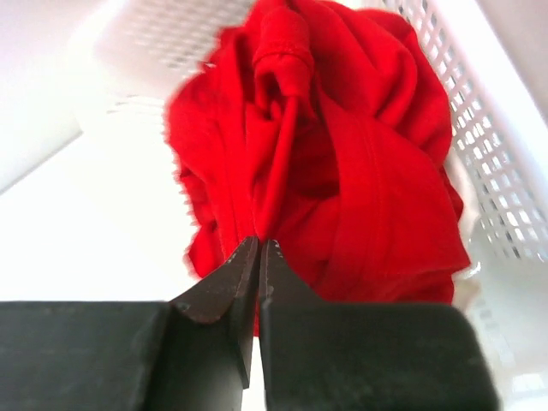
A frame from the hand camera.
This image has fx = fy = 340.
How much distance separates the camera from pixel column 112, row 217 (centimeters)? 42.5 cm
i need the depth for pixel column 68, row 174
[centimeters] 46.3 cm
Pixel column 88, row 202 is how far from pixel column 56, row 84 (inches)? 6.3 in
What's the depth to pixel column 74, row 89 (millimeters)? 352 mm
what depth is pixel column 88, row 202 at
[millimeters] 445 mm
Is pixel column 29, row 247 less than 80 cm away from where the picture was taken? Yes
